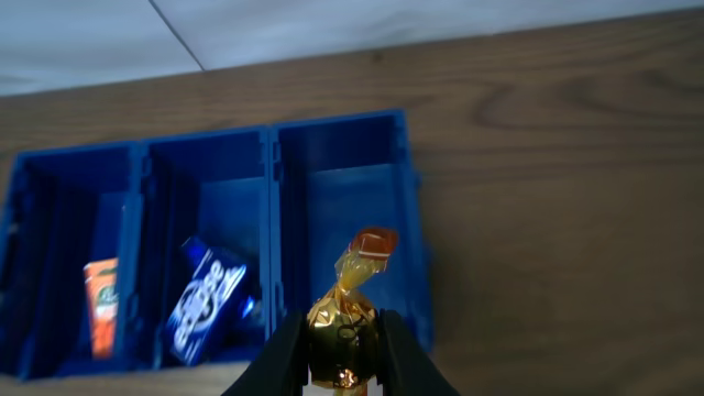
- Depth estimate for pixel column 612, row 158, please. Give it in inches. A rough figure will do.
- Somewhere near 13 in.
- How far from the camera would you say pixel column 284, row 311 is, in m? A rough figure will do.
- The depth is 0.23 m.
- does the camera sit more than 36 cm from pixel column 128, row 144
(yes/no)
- no
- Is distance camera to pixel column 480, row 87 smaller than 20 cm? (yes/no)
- no
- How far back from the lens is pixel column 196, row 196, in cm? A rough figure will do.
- 33 cm, roughly.
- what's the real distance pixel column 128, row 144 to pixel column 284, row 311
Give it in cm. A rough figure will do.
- It comes to 18 cm.
